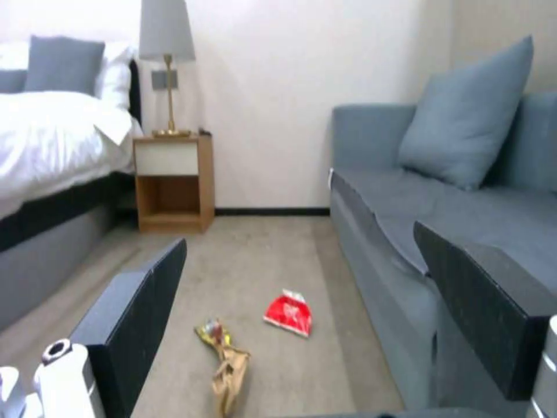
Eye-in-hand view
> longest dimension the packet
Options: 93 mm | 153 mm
153 mm
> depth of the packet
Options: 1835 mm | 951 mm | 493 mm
951 mm
